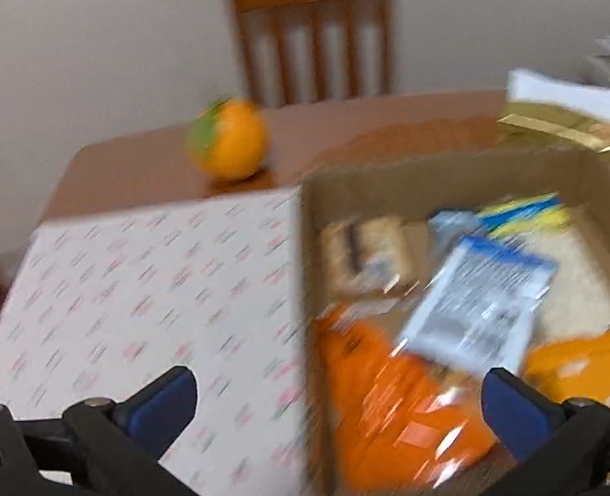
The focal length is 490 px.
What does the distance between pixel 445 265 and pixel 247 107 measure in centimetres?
25.8

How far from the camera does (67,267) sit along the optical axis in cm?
42.7

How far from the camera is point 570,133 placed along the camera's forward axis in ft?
1.324

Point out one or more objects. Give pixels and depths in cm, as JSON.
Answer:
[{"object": "cherry-print cloth", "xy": [134, 302], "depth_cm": 38.7}, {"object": "orange-shaped toy", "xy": [230, 140], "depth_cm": 45.3}, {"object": "orange bag", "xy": [399, 408], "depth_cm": 25.0}, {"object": "blue-and-white packet", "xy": [485, 302], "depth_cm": 29.7}]

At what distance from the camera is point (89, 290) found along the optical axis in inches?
15.81

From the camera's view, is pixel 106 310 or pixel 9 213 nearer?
pixel 106 310

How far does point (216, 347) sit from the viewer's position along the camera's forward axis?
1.136 ft

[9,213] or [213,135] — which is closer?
[213,135]

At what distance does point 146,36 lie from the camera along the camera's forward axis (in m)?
1.117

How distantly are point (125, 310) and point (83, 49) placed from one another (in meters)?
1.022

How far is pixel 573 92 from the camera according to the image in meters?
0.453

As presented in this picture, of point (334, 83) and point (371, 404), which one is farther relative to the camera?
point (334, 83)

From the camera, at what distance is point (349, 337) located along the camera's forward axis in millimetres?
285

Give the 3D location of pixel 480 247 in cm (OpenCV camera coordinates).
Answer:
(12.5, -0.1, 33.7)

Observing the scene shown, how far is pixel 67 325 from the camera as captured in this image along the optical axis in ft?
1.231

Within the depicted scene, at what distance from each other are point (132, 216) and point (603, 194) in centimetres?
43.3

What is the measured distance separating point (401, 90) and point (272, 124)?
799 mm

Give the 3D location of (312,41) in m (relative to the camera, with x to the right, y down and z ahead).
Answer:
(0.012, -0.492, 1.105)
